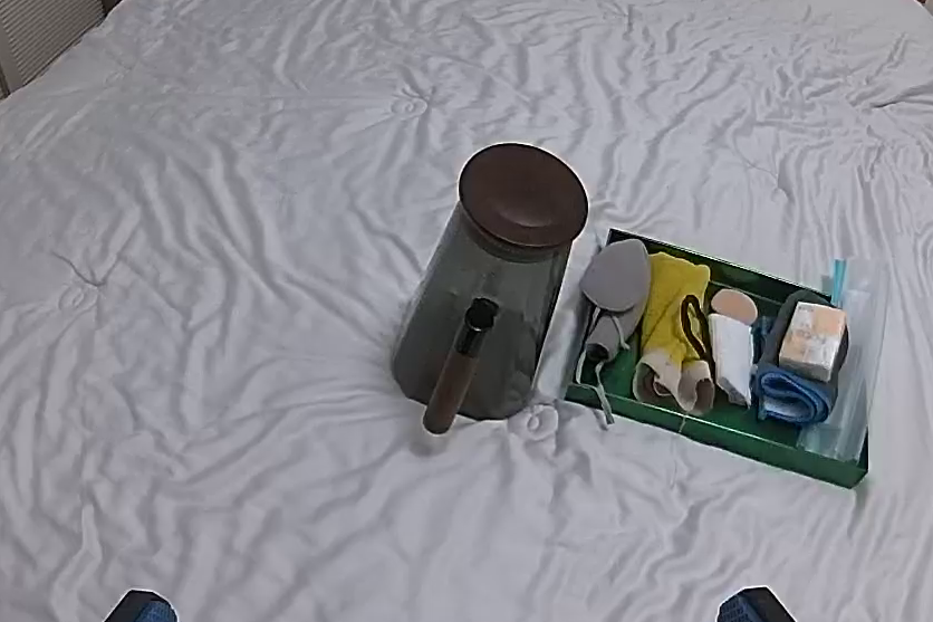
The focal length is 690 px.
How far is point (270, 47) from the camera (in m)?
0.918
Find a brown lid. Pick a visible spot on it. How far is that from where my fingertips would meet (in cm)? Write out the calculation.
Where the fingertips would meet: at (457, 591), depth ≈ 12.9 cm
Brown lid: at (520, 194), depth ≈ 43.2 cm
Ahead = object depth − fingertip depth = 43.2 − 12.9 = 30.3 cm
Right of the fingertips ≈ 4.4 cm
Down from the fingertips ≈ -17.1 cm
Total distance = √(ahead² + right² + down²) = √(30.3² + 4.4² + (-17.1)²) = 35.1 cm
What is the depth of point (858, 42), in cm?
100.3
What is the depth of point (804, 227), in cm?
73.5
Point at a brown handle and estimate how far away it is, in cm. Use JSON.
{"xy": [464, 361], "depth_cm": 47.5}
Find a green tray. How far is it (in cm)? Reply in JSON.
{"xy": [730, 427], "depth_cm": 56.5}
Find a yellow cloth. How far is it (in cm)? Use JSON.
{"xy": [674, 376], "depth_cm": 57.1}
